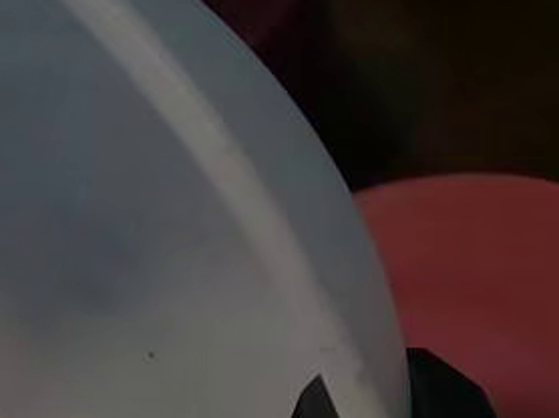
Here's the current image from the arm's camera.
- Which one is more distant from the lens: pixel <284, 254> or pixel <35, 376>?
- pixel <35, 376>
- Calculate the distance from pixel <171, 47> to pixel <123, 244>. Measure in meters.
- approx. 0.077 metres
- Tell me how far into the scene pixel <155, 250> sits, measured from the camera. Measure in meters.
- approx. 0.131 metres
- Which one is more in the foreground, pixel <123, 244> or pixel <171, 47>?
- pixel <171, 47>
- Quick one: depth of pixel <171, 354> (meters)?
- approx. 0.140 metres
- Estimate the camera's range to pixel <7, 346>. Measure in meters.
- approx. 0.158 metres
